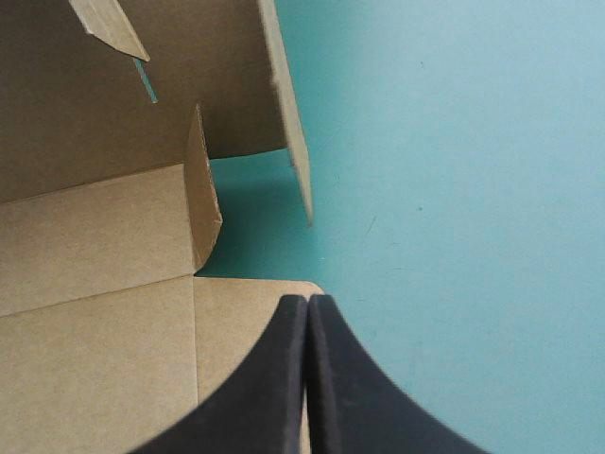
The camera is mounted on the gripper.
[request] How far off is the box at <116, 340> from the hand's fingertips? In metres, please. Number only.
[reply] 0.253
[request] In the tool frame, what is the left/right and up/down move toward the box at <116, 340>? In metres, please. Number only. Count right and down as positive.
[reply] (-0.131, 0.132)
